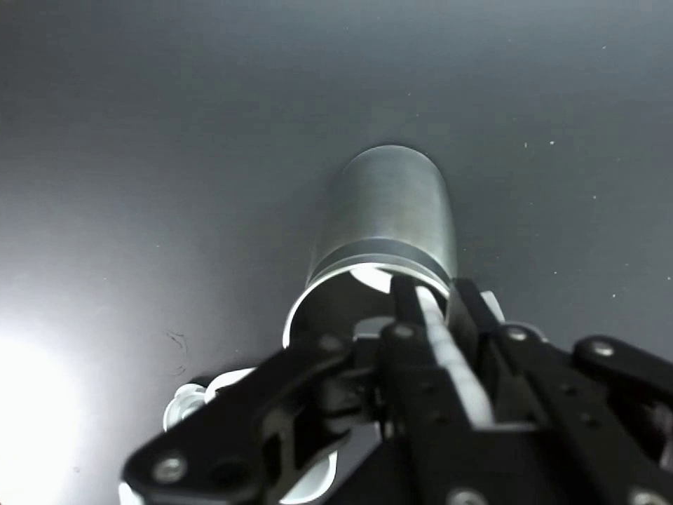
the spot at pixel x=482, y=206 vs the stick seen at x=450, y=355 nearer ... the stick seen at x=450, y=355
depth to the spot at pixel x=201, y=468 ... 0.08 m
more distant of the spot at pixel x=607, y=113 / the spot at pixel x=143, y=221 ... the spot at pixel x=143, y=221
